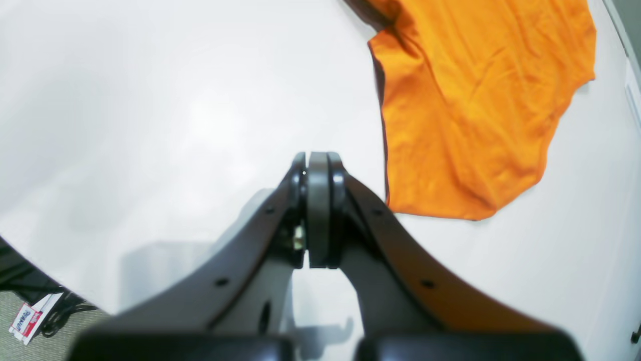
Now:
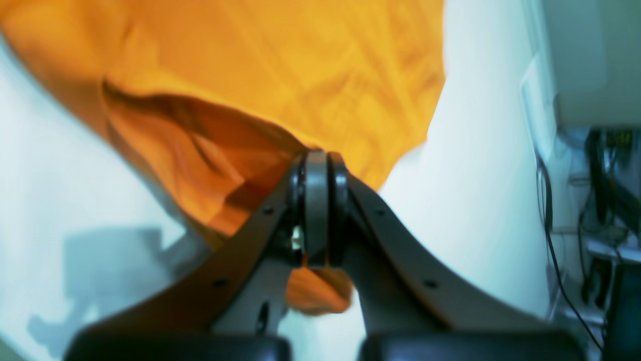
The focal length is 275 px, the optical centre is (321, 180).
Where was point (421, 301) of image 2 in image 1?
on the gripper
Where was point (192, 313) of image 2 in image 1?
on the gripper
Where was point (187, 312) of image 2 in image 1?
on the gripper
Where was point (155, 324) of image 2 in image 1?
on the gripper
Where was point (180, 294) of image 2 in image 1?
on the gripper
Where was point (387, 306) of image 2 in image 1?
on the gripper
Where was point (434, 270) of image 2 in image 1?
on the gripper
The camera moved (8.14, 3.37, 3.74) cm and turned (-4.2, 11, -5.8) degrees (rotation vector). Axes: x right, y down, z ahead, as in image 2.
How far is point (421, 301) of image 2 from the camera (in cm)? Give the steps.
Match in image 1: it moves with the camera, so can't triangulate
Estimated depth ~ 5.2 cm
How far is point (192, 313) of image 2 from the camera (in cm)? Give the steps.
Match in image 1: it moves with the camera, so can't triangulate
Estimated depth ~ 4.9 cm
